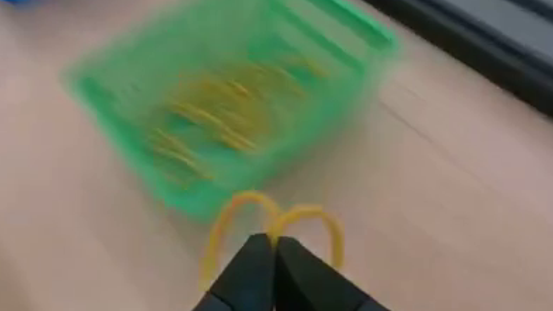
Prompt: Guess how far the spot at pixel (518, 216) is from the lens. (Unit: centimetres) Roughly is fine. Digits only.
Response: 25

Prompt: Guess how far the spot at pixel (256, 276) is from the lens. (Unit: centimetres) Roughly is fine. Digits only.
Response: 8

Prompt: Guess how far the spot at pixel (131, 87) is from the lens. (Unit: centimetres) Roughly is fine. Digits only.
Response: 28

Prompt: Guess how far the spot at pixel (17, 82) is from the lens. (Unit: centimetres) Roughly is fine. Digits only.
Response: 31

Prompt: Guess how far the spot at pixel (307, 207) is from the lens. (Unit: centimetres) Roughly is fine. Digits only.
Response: 26

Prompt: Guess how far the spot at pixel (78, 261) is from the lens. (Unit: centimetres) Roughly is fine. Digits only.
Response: 24

